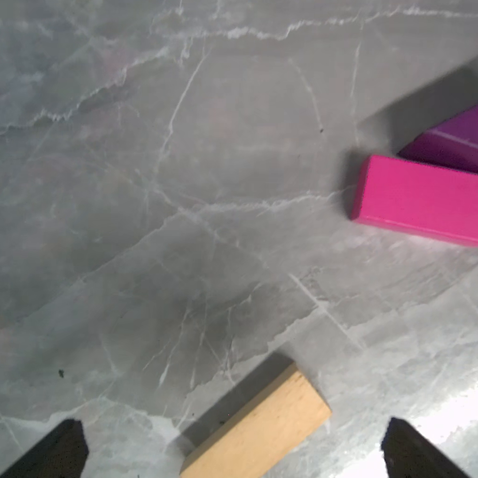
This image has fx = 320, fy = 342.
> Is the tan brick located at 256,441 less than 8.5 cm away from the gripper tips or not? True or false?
True.
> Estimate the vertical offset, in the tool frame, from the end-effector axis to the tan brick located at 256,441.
5.3 cm down.
